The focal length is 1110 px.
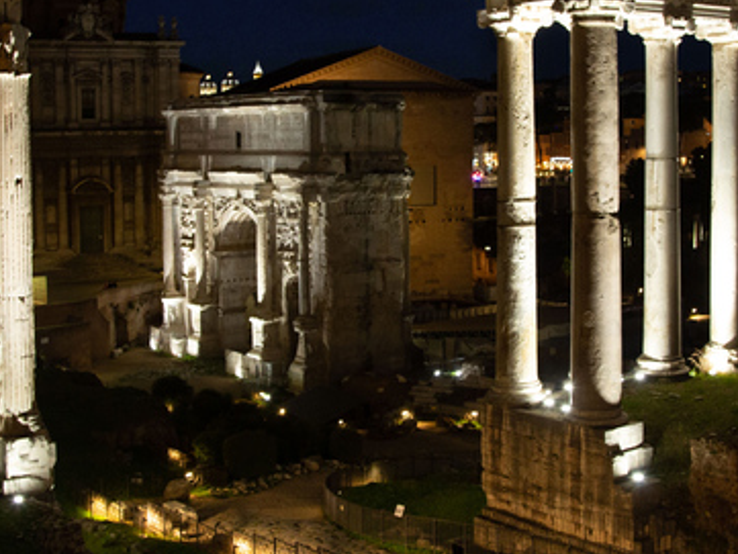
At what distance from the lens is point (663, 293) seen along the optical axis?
639 inches

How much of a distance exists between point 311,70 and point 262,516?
100ft

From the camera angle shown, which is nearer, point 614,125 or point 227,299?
point 614,125

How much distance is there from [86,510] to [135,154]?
2780 cm

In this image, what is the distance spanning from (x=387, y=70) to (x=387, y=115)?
16.9 m

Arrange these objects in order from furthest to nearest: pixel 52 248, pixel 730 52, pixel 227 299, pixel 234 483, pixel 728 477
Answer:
pixel 52 248
pixel 227 299
pixel 234 483
pixel 730 52
pixel 728 477

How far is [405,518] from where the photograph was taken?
16.7 meters

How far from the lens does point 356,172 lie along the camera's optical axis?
3187cm

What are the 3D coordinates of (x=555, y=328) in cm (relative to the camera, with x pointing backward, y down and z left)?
(-3722, 169, -623)

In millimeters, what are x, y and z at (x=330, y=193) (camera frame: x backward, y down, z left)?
(-31502, -2404, 1110)

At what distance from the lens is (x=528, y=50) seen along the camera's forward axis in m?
14.3

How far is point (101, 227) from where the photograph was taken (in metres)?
46.8

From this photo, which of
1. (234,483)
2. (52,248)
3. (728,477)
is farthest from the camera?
(52,248)

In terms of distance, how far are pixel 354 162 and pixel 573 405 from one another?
1890cm

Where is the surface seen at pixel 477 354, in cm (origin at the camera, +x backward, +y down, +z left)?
(-3477, 240, -338)

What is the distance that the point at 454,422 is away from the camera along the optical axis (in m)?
27.1

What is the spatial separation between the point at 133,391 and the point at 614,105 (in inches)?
640

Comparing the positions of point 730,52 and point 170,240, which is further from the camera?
point 170,240

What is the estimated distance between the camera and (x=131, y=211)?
154 feet

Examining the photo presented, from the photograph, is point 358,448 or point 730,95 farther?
point 358,448

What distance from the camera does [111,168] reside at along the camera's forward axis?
4601 cm

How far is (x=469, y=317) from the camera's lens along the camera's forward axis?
41.4 m

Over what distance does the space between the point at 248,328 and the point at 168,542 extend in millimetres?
17718
